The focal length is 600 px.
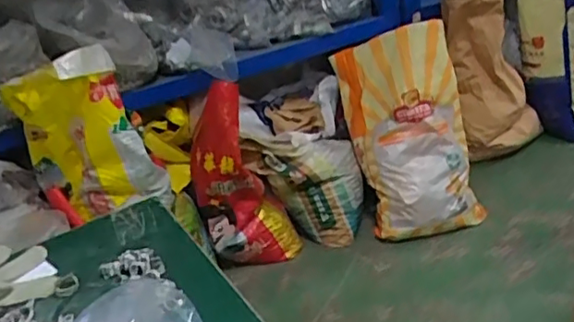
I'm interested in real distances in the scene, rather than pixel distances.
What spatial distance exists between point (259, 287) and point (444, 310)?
554mm

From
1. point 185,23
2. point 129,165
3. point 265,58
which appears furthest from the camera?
point 265,58

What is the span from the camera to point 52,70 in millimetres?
1410

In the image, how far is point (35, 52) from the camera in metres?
1.633

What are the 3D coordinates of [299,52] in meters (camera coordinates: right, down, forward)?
(0.041, -0.372, 2.036)

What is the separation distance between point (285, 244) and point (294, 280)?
4.94 inches

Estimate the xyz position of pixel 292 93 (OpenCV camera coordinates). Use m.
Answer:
(0.020, -0.247, 2.186)

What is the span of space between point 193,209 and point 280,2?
2.483 feet

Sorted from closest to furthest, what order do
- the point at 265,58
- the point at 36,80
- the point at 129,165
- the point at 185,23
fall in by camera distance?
the point at 36,80, the point at 129,165, the point at 185,23, the point at 265,58

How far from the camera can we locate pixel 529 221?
1.914 meters

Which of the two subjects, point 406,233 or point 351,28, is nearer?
point 406,233

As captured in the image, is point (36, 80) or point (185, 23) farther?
point (185, 23)

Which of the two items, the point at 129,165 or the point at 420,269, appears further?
the point at 420,269

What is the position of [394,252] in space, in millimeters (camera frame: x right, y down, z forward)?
(337, 287, 1874)

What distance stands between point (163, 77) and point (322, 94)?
609 mm

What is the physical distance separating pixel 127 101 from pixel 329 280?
0.822 m

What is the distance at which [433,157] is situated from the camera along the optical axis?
1807 millimetres

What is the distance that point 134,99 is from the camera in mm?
1851

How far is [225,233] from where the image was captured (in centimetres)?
183.9

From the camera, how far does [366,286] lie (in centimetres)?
175.2

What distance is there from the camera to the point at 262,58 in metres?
1.921

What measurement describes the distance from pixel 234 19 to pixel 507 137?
109.5 cm

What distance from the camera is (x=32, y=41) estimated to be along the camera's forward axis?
1614mm
